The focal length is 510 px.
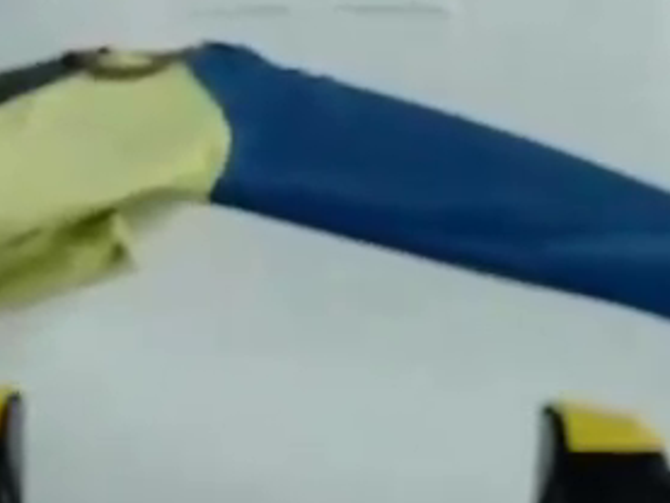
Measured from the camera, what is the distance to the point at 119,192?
0.852ft

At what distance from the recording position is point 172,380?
19.7 centimetres

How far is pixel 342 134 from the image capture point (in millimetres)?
309

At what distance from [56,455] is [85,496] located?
2.3 cm

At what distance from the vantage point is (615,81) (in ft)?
1.107

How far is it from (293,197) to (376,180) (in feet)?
0.150

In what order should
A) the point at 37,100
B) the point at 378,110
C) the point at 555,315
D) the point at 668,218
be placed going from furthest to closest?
the point at 37,100, the point at 378,110, the point at 668,218, the point at 555,315

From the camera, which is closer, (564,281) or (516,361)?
(516,361)

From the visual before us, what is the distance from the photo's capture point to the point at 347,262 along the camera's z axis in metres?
0.238

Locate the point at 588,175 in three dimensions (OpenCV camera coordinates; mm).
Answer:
(146, -37, 262)

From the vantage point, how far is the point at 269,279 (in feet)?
0.771

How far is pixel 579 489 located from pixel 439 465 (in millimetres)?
95

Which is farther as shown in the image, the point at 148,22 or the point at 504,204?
the point at 148,22

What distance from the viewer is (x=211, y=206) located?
274mm

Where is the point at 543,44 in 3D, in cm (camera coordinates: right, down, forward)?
(18.5, -16.9, 38.7)

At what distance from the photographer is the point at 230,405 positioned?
0.190m

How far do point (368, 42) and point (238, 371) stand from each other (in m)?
0.318
